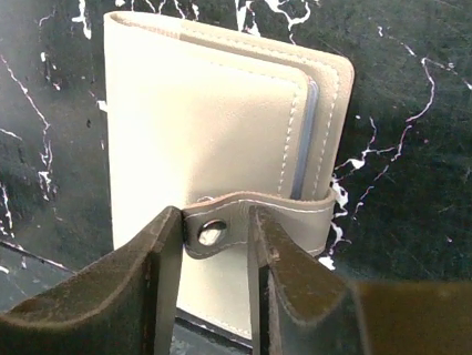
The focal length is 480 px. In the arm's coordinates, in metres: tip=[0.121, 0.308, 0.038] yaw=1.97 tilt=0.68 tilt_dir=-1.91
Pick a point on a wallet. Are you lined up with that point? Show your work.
Wallet: pixel (228, 99)
Spot straight below the gripper: (212, 217)
Gap right in the image: about 0.003 m
Gap up in the image: about 0.037 m
Image right, in the arm's axes = (cos(yaw), sin(yaw)) = (cos(1.97), sin(1.97)) = (-0.389, 0.921)
Image up, in the arm's axes = (-sin(yaw), cos(yaw)) = (-0.921, -0.389)
Move = gap right * image right + gap up * image up = 0.003 * (-0.389, 0.921) + 0.037 * (-0.921, -0.389) = (-0.035, -0.012) m
Goal = tip + move = (0.121, 0.308) + (-0.035, -0.012) = (0.086, 0.296) m
Distance to move = sqrt((-0.035)^2 + (-0.012)^2) = 0.037 m
Lined up (within 0.02 m)? 0.037 >= 0.02, so no
